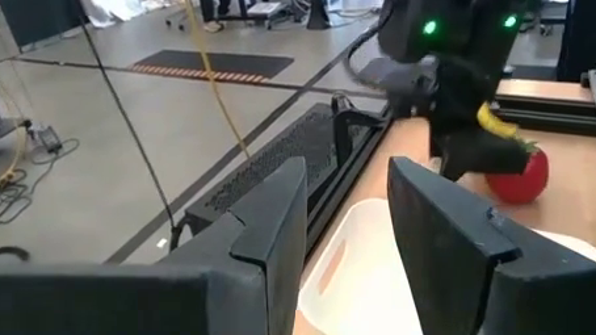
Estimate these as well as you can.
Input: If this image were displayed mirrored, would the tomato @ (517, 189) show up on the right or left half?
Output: left
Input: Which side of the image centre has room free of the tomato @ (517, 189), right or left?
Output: left
